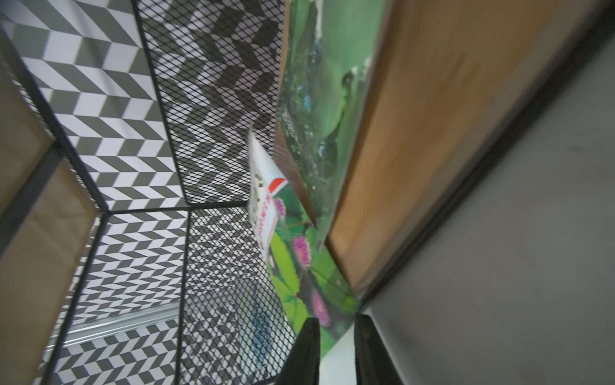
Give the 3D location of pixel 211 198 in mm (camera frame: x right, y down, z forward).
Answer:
(-176, 1, 362)

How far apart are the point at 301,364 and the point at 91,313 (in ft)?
2.149

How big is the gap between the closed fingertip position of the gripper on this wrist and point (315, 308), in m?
0.016

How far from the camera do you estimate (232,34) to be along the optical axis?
22.7cm

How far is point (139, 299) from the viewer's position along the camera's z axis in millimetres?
499

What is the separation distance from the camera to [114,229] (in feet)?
1.118

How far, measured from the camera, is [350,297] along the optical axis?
100 mm

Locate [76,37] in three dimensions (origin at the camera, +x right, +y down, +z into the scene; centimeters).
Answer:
(-21.4, -13.4, 19.2)

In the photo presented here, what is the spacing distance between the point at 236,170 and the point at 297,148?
0.240 metres

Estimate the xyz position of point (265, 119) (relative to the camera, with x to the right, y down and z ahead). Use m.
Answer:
(-0.070, -0.103, 0.301)

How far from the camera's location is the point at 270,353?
0.242 meters

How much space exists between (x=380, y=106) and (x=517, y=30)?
1.27 inches

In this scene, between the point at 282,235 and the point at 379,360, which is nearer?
the point at 379,360

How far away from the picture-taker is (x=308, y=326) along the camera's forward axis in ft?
0.274

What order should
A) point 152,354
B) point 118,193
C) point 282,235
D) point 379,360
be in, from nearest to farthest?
point 379,360
point 282,235
point 118,193
point 152,354

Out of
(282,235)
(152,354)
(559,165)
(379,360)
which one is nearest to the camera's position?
(559,165)

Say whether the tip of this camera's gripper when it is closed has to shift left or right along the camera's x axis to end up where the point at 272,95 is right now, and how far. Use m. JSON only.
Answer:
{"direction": "left", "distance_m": 0.062}

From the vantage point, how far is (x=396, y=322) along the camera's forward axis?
86mm

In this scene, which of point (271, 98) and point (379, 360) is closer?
point (379, 360)

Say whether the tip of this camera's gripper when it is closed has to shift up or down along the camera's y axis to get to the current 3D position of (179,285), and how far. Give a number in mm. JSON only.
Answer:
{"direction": "down", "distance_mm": 145}

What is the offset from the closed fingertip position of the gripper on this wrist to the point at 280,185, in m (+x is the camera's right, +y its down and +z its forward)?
(-0.026, -0.057, 0.031)

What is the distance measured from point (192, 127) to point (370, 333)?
0.978 ft

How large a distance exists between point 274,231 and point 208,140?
224mm

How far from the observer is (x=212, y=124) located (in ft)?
0.924

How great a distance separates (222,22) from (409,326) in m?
0.283

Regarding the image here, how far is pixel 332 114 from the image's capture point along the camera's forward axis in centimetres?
8.5

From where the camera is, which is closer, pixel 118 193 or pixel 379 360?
pixel 379 360
